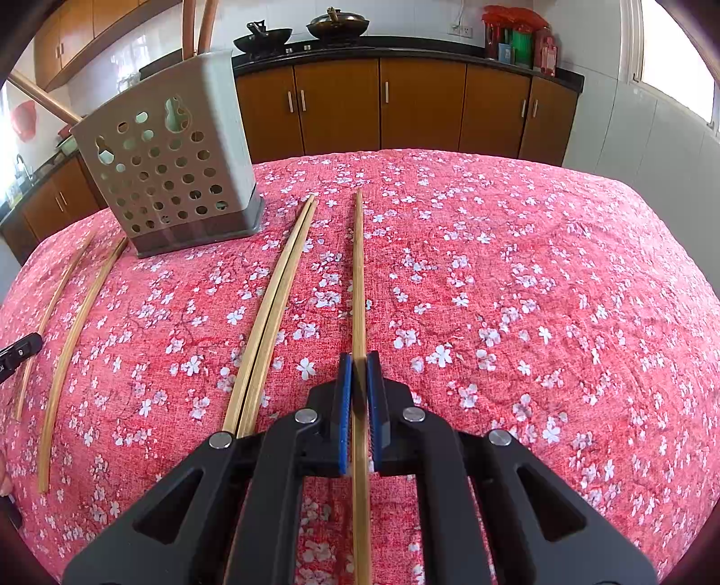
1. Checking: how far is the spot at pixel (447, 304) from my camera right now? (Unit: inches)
6.0
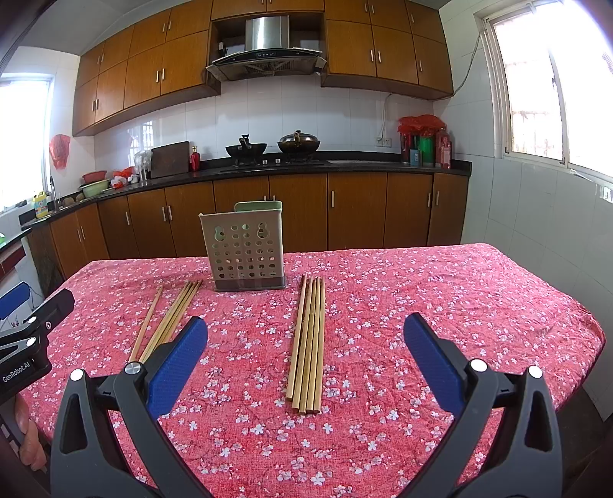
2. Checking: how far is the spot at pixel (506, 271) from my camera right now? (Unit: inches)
16.8
